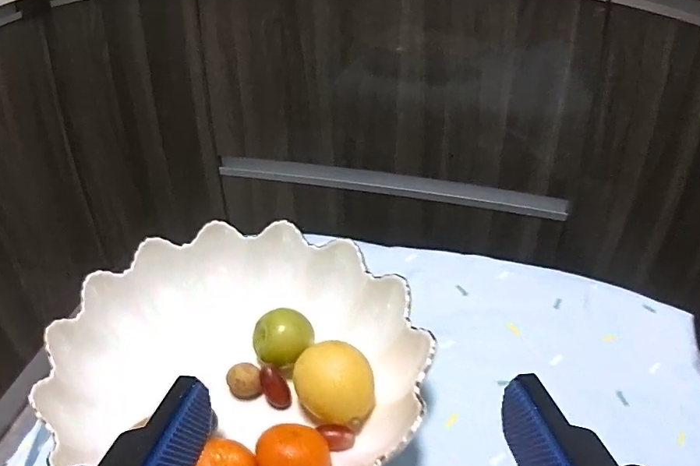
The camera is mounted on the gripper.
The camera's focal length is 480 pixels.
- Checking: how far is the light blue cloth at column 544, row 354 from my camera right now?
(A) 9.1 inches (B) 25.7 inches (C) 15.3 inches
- (C) 15.3 inches
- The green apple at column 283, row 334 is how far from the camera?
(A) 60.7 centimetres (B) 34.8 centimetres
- (B) 34.8 centimetres
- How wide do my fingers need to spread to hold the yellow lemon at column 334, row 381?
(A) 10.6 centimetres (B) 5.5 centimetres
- (B) 5.5 centimetres
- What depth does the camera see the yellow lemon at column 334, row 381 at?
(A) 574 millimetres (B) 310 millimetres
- (B) 310 millimetres
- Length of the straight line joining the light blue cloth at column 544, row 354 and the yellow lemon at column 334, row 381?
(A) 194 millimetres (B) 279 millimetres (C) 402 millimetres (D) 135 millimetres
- (A) 194 millimetres
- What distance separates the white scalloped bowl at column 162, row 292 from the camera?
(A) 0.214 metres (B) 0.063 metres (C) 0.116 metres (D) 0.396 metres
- (D) 0.396 metres
